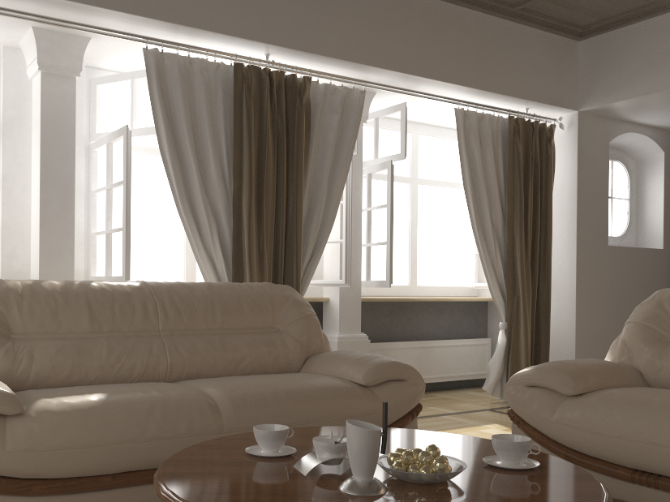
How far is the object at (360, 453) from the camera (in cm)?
172.9
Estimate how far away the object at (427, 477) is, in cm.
183.6
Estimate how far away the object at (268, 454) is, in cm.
208.8
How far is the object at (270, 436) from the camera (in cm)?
209.3
